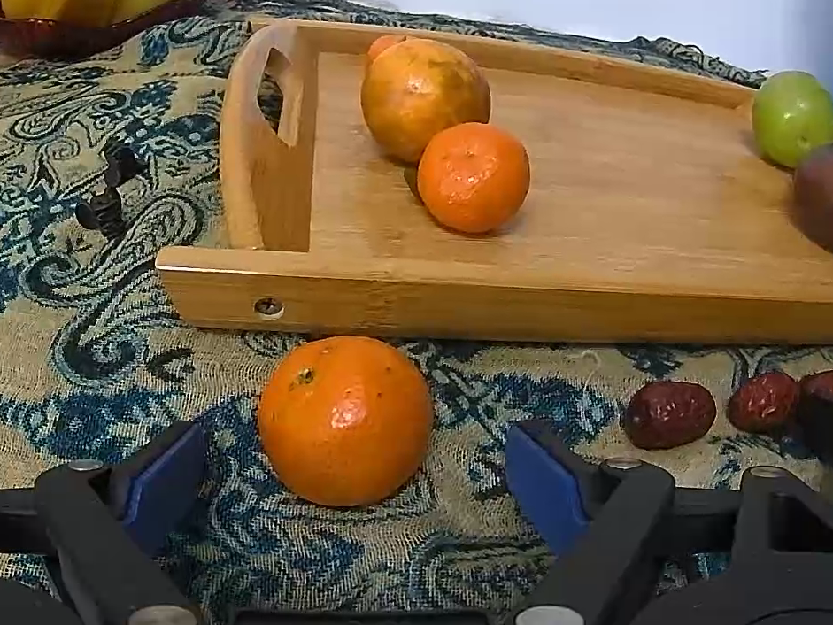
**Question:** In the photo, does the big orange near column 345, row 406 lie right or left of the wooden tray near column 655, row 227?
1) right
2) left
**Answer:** 2

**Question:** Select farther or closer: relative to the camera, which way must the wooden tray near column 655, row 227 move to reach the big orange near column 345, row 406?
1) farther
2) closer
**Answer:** 2

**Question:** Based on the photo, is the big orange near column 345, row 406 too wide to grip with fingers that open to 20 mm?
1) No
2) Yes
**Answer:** 2

